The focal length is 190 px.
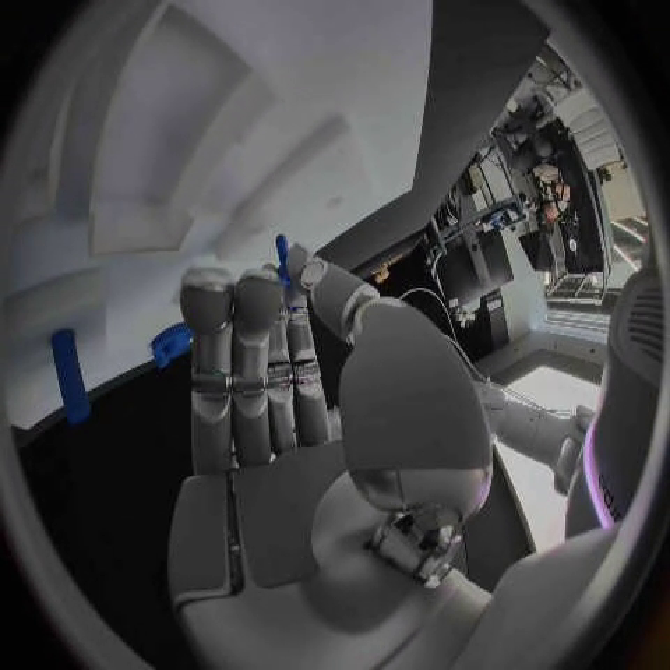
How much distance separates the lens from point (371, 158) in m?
0.108

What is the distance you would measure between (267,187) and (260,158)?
1.9cm

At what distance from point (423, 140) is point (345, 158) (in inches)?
3.08

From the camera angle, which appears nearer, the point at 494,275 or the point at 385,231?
the point at 385,231

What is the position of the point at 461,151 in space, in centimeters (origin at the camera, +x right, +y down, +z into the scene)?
(14.5, -16.1, 13.8)

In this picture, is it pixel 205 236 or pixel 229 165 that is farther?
pixel 205 236

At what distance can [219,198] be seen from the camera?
76 mm

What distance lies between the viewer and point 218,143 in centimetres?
4.9

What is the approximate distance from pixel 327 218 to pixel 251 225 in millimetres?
79

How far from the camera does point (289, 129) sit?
6.2 centimetres

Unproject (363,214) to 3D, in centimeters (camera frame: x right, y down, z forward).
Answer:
(4.1, -11.6, 20.6)

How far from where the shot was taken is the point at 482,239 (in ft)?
3.063

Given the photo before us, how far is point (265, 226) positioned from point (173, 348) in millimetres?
175

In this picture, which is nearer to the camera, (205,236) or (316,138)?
(316,138)

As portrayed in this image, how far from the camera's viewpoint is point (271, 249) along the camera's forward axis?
161 mm

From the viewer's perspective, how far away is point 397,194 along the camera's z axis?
0.631 ft

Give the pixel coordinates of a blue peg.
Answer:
(284,258)

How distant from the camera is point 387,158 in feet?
0.375
